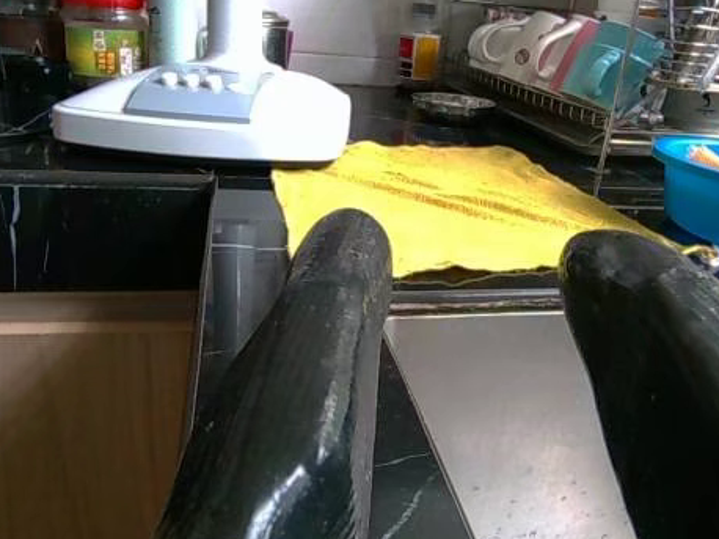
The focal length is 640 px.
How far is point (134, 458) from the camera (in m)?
0.539
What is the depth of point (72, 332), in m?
0.482
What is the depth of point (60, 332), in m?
0.480
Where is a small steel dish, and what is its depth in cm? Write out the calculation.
Pixel: (452, 107)
Edges: (418, 108), (493, 108)
Size in pixels = 493 - 418 = 75 px
Actual size: about 9.2 cm
Depth = focal length * actual size / size in pixels = 640 * 9.2 / 75 = 78.5 cm
